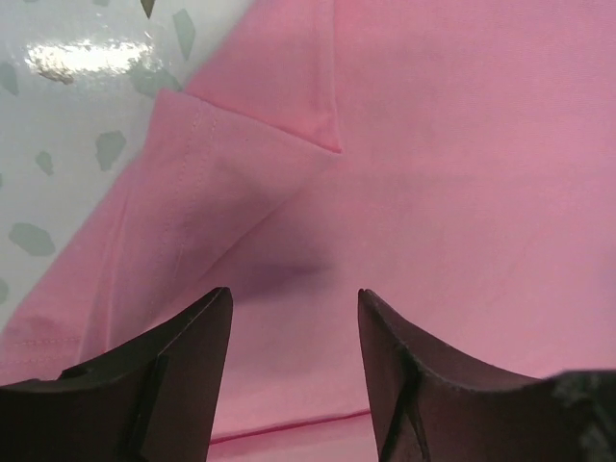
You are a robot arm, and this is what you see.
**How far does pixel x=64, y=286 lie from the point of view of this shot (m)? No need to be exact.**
0.15 m.

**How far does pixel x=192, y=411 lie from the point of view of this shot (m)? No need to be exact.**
0.10 m.

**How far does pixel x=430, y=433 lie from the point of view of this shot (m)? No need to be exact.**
0.06 m.

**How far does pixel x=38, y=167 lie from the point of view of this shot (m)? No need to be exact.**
0.13 m.

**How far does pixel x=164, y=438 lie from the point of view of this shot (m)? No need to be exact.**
0.08 m.

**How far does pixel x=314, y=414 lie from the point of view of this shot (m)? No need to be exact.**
0.20 m.

